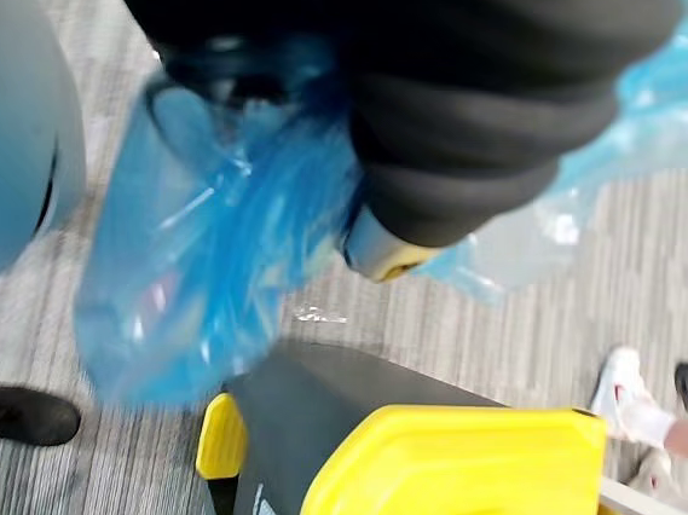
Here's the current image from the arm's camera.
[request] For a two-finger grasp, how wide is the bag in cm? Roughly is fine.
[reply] 6
